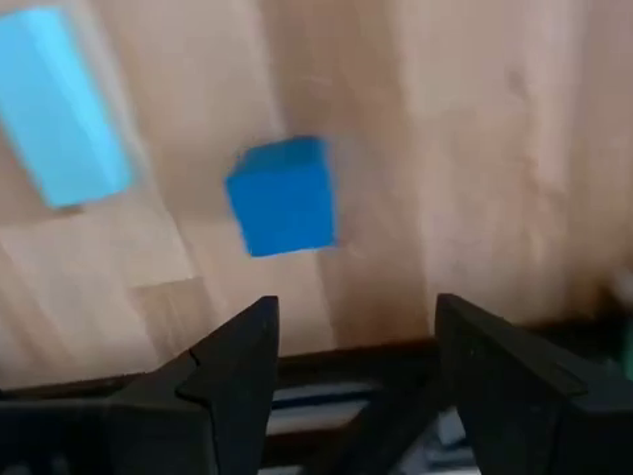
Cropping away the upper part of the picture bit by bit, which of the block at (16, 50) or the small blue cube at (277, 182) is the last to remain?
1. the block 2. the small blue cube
2
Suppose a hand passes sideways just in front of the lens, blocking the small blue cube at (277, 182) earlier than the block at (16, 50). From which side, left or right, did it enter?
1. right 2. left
1
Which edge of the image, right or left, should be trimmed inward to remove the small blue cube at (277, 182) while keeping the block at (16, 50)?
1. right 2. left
1
